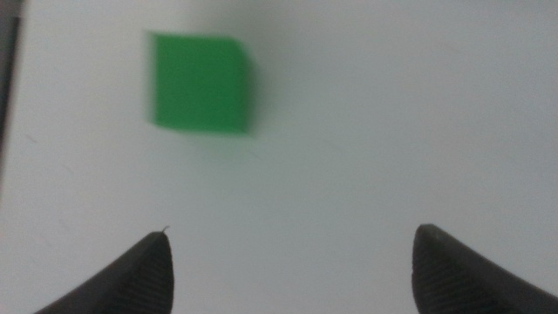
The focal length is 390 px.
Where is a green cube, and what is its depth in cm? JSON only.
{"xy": [202, 83], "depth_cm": 20.5}
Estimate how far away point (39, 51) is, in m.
0.269
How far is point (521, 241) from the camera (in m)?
0.248
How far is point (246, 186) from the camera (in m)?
0.261
